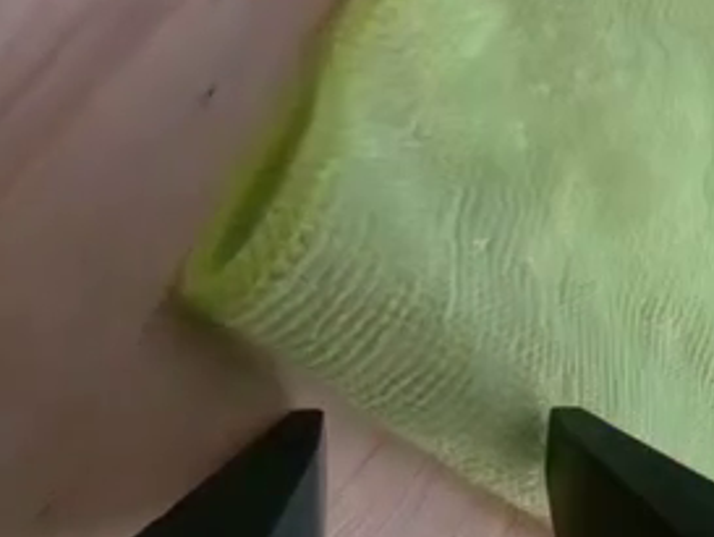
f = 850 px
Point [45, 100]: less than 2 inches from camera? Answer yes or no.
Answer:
no
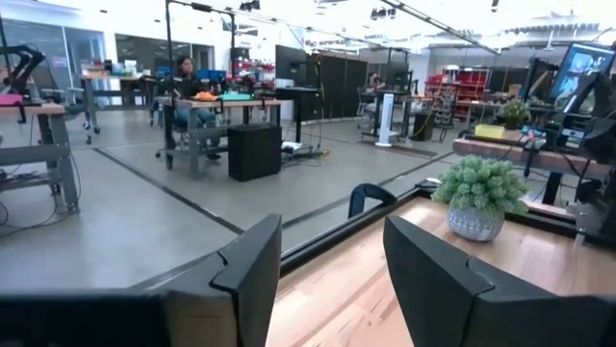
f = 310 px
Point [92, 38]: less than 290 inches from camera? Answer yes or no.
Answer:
yes
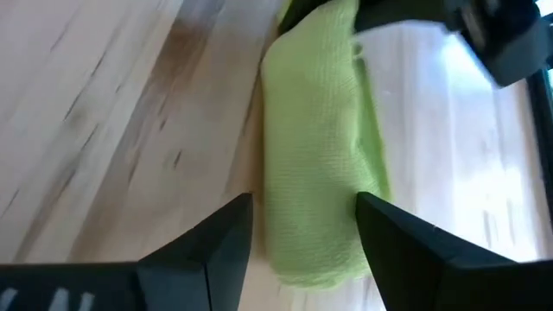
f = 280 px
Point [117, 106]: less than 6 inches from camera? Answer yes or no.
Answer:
yes
